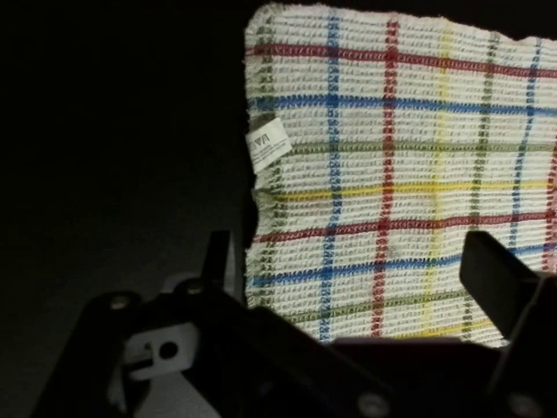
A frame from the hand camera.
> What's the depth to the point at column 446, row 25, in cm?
29.1
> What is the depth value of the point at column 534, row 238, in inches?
13.9
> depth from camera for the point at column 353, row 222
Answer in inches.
11.2
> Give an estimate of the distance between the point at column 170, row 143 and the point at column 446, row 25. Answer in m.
0.203
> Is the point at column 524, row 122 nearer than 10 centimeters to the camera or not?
Nope
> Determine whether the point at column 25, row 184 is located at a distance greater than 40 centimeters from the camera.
Nope
